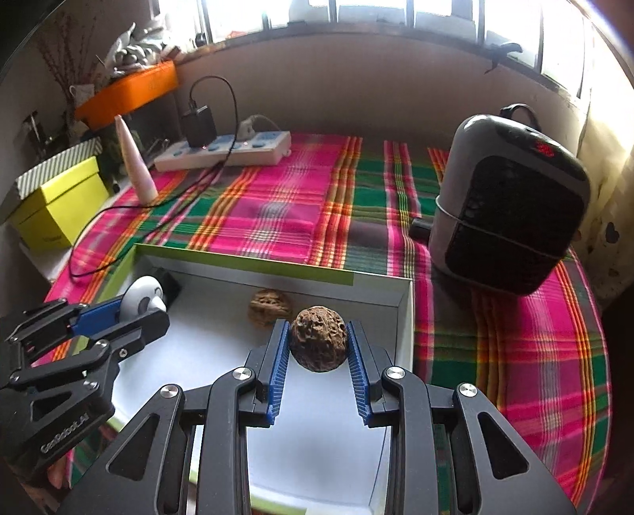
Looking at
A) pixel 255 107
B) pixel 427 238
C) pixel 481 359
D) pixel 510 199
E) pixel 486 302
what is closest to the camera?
pixel 510 199

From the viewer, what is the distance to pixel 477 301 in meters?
0.166

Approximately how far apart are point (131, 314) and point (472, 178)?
22.2cm

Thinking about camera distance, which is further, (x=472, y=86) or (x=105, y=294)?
(x=472, y=86)

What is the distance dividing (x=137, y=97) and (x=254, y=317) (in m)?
0.491

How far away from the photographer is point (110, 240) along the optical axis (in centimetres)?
25.1

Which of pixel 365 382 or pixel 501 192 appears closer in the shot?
pixel 365 382

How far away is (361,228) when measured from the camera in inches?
8.67

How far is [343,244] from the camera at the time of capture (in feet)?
0.700

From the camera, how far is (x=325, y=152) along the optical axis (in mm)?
337

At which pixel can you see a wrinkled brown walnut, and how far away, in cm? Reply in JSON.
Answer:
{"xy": [318, 344], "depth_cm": 10.0}

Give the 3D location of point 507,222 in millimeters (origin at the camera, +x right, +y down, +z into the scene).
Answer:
(122, -27, 119)

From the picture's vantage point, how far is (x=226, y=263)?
0.567ft

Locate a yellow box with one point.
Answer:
(60, 206)

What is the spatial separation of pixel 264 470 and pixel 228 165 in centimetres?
36.5

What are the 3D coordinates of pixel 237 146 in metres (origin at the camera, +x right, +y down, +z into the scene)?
(-0.116, -0.177, 0.320)

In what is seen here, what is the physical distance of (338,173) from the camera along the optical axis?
0.294 meters

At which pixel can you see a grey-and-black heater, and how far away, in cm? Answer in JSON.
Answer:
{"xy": [511, 206], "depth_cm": 11.1}

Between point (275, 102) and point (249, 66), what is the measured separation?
102mm

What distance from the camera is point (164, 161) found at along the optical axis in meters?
0.345
